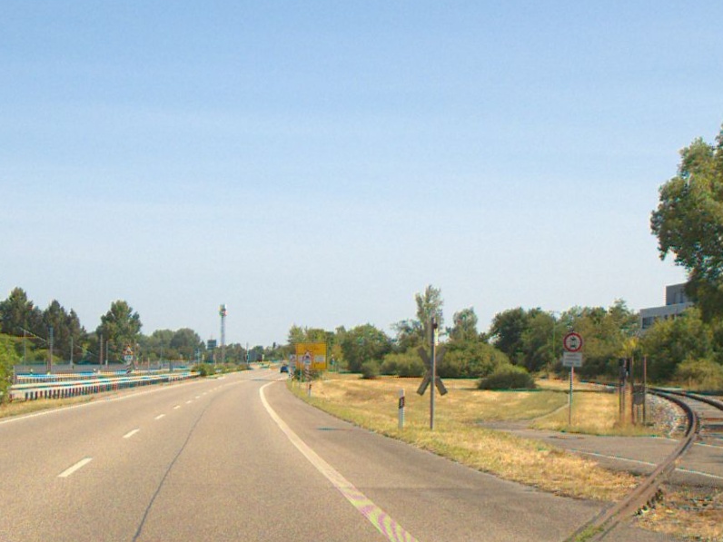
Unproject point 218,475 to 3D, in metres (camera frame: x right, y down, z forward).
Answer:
(-1.78, 2.43, 18.14)

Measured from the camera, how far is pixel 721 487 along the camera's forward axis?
19.6 metres

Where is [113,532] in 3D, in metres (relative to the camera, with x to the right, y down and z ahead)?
(-2.06, 2.08, 12.04)

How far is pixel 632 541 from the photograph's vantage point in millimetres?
12239

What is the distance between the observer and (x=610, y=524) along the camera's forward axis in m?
13.5

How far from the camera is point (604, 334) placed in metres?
45.9

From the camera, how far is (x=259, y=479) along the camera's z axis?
57.6ft

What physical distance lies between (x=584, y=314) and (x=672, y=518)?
104 feet

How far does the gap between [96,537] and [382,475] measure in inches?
293

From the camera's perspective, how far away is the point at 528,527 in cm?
1308

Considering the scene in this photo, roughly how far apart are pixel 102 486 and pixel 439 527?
4.83 metres

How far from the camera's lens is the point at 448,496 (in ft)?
52.5

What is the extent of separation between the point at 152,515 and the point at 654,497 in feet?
22.0

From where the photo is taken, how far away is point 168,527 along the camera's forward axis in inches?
489

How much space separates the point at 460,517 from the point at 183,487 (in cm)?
375

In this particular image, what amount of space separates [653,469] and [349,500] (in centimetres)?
665

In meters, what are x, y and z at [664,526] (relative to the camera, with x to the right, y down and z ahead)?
(2.72, 2.19, 13.44)

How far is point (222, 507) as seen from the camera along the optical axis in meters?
14.2
